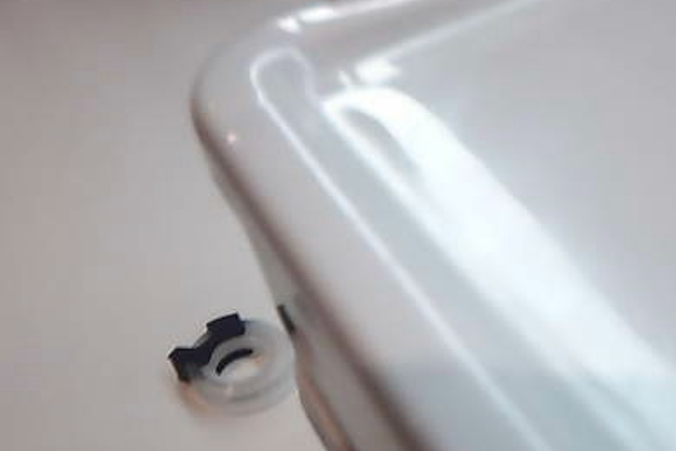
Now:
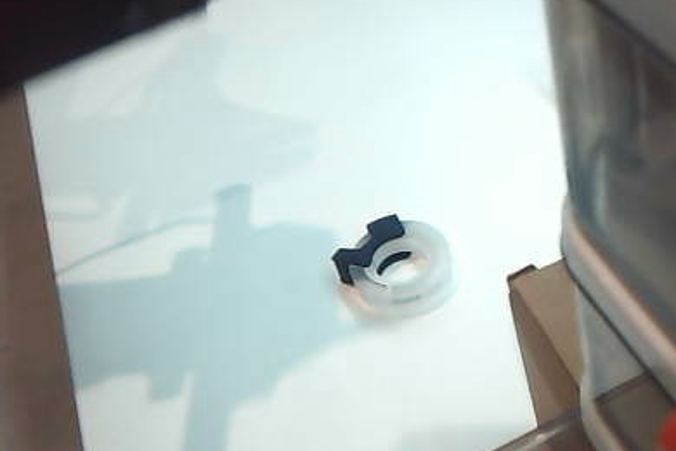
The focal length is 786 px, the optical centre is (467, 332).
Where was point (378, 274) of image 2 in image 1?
[217, 372]
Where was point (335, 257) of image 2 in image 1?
[172, 356]
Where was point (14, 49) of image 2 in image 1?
moved
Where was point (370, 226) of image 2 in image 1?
[210, 325]
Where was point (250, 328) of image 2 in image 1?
[81, 429]
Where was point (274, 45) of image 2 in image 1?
[126, 144]
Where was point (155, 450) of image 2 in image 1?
out of view
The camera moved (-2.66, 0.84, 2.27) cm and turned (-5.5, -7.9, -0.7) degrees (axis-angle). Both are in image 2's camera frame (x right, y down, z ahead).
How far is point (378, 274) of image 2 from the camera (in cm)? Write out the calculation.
Match in image 1: (217, 372)
Lens distortion: small
Without the rotation = (217, 372) rotated by (5.5, 7.9, 0.7) degrees = (332, 294)
Shift in x = 332 - 378 = -46 px
Pixels from centre = 332 - 467 = -135 px
Depth = (focal length * move right - pixels from centre * move ahead) / shift = (786 * (-2.66) - (-135) * 2.27) / (-46) = (-2090.76 - (-306.45)) / (-46) = -1784.31 / (-46) = 38.8 cm
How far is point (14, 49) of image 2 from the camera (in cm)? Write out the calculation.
Match in image 1: it moved, so can't triangulate
Depth by eye: about 26.7 cm
